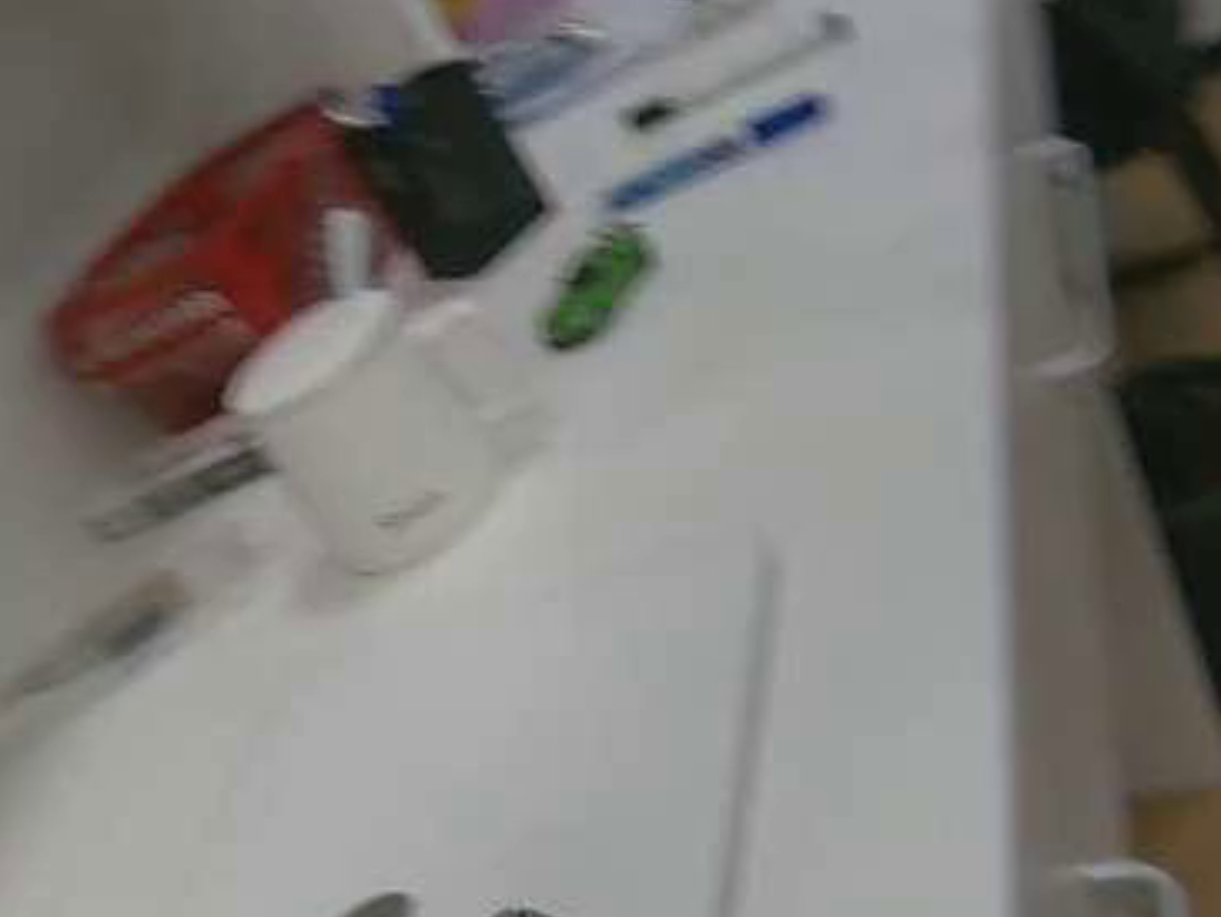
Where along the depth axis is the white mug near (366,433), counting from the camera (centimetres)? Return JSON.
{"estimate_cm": 54.5}

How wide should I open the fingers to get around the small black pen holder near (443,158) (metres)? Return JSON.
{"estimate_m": 0.090}

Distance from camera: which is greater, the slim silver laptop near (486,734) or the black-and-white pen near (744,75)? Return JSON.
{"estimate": "black-and-white pen"}

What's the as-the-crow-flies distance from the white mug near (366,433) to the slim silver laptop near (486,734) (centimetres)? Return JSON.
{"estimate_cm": 16.5}

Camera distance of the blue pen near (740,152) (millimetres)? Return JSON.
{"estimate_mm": 725}

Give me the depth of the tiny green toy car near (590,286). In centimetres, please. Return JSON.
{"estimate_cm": 66.7}

